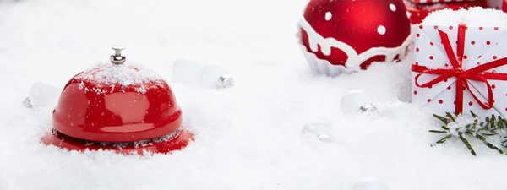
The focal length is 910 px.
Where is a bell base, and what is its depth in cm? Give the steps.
Pixel: (122, 147)
Edges: (40, 140), (193, 140)
Size in pixels = 193 - 40 = 153 px
Real size: about 8.5 cm
Depth = focal length * real size / size in pixels = 910 * 8.5 / 153 = 50.6 cm
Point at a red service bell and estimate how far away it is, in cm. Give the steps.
Pixel: (117, 111)
Edges: (55, 109), (180, 114)
Size in pixels = sqrt((180 - 55)^2 + (114 - 109)^2) = 125 px
Real size: about 7.0 cm
Depth = focal length * real size / size in pixels = 910 * 7.0 / 125 = 51.0 cm
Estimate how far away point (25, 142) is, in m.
0.52
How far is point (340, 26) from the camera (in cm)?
63.4
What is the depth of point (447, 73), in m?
0.56
